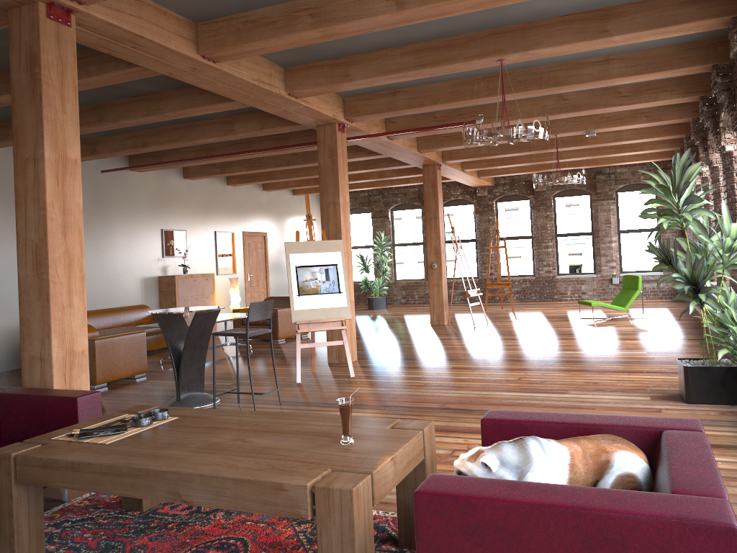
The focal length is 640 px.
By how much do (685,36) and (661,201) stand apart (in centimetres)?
222

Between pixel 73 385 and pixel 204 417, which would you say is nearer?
pixel 204 417

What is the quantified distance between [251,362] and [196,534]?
5639mm

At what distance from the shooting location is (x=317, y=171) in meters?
13.2

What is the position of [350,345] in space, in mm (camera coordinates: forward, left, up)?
(8204, 227, -1273)

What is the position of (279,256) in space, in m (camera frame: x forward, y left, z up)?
(16.02, 2.23, -0.24)

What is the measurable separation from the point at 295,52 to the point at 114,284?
642cm

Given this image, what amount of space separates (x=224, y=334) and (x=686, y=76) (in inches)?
251

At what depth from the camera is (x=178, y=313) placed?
6.42m

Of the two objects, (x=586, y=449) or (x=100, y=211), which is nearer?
(x=586, y=449)

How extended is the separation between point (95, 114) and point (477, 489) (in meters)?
7.35

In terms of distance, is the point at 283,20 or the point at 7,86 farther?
the point at 7,86

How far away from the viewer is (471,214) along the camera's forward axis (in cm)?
1707

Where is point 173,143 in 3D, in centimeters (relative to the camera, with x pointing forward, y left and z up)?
(919, 280, 149)

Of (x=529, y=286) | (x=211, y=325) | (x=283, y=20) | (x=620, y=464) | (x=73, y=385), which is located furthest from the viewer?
(x=529, y=286)

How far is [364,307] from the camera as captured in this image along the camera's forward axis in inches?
701

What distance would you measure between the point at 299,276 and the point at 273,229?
28.5 feet

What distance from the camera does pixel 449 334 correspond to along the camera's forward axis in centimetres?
1069

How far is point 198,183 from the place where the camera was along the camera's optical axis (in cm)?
1319

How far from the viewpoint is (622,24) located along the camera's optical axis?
548cm

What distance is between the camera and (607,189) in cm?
1544

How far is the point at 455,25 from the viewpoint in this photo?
579 cm

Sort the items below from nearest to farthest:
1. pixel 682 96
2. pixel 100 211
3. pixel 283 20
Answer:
pixel 283 20 → pixel 682 96 → pixel 100 211
